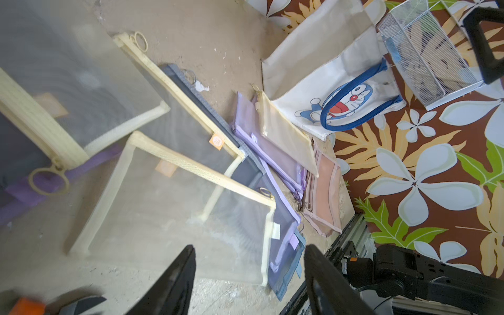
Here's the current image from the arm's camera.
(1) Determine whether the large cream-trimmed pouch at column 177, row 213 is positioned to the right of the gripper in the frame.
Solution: nope
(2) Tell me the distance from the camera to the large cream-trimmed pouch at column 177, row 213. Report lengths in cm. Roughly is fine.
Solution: It's about 22 cm away.
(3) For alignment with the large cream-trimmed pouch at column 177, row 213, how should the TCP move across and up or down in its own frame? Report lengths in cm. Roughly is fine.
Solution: Move the gripper 9 cm left and 7 cm down.
